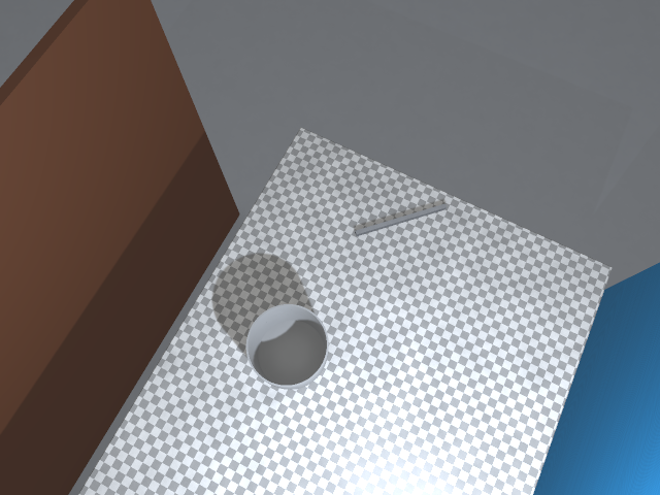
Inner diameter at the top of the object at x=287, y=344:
13 cm
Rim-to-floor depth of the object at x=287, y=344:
10 cm
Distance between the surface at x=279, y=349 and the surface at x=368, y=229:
28 cm
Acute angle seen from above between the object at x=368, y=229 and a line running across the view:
18 degrees
